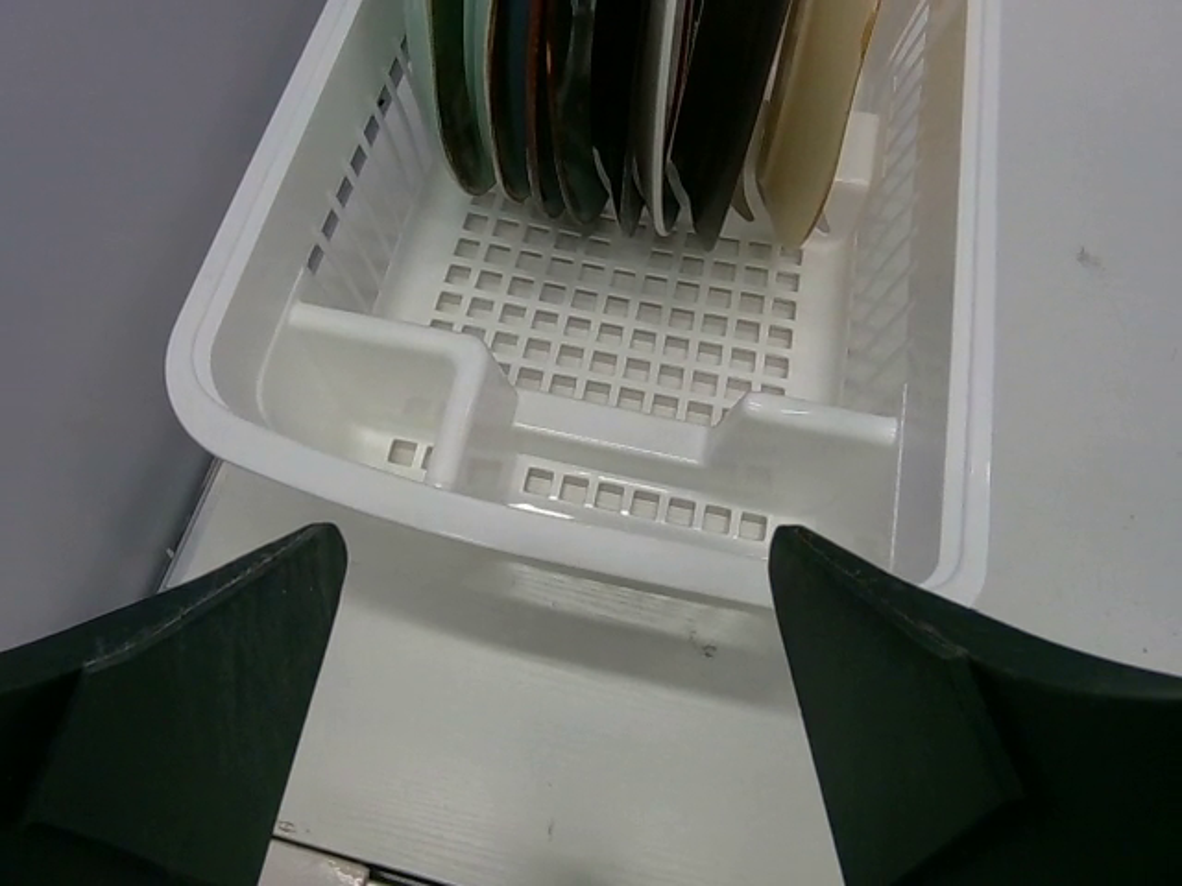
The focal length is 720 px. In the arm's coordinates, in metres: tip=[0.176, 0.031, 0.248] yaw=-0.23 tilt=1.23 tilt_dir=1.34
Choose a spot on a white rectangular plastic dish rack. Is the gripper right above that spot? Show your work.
White rectangular plastic dish rack: at (610, 554)
Spot straight below the gripper: (570, 645)
Error right in the picture ≈ 0.015 m
Error up in the picture ≈ 0.018 m
Picture right, in the arm's axes = (cos(yaw), sin(yaw)) = (cos(-0.23), sin(-0.23)) = (0.974, -0.228)
Picture up, in the arm's axes = (-sin(yaw), cos(yaw)) = (0.228, 0.974)
Move = error right * picture right + error up * picture up = 0.015 * (0.974, -0.228) + 0.018 * (0.228, 0.974) = (0.019, 0.014) m
New position = tip + move = (0.176, 0.031) + (0.019, 0.014) = (0.195, 0.045) m
Distance to move = sqrt(0.019^2 + 0.014^2) = 0.024 m
Lined up (within 0.02 m)? 0.024 >= 0.02, so no
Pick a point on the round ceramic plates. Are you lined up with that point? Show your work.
Round ceramic plates: at (628, 93)
Spot straight below the gripper: (570, 645)
Error right in the picture ≈ 0.025 m
Error up in the picture ≈ 0.216 m
Picture right, in the arm's axes = (cos(yaw), sin(yaw)) = (cos(-0.23), sin(-0.23)) = (0.974, -0.228)
Picture up, in the arm's axes = (-sin(yaw), cos(yaw)) = (0.228, 0.974)
Move = error right * picture right + error up * picture up = 0.025 * (0.974, -0.228) + 0.216 * (0.228, 0.974) = (0.074, 0.205) m
New position = tip + move = (0.176, 0.031) + (0.074, 0.205) = (0.250, 0.236) m
Distance to move = sqrt(0.074^2 + 0.205^2) = 0.218 m
Lined up (within 0.02 m)? 0.218 >= 0.02, so no
